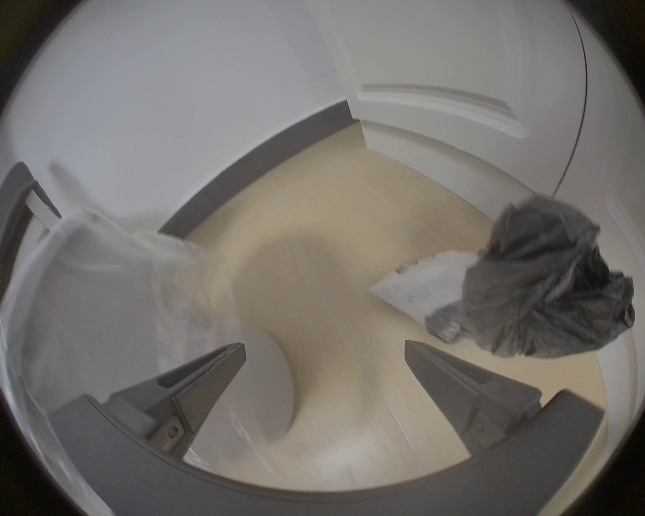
the point at column 342, row 352 z-depth: 19.0cm.
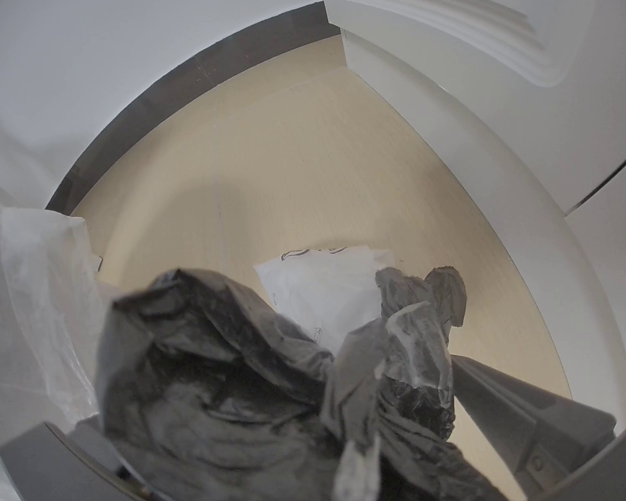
the point at column 463, row 97 z-depth: 11.6cm.
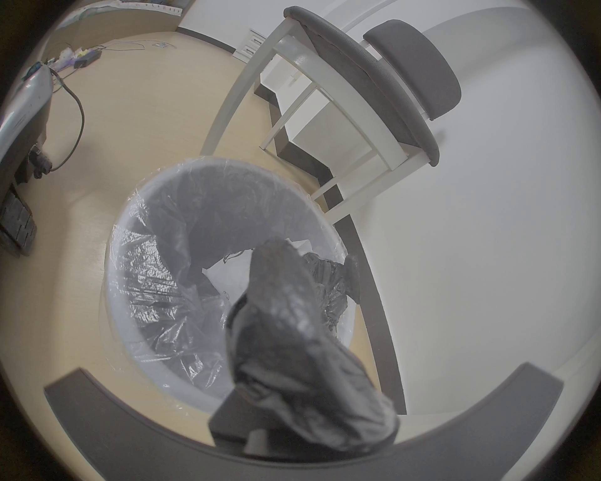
the point at column 375, row 287 z-depth: 56.4cm.
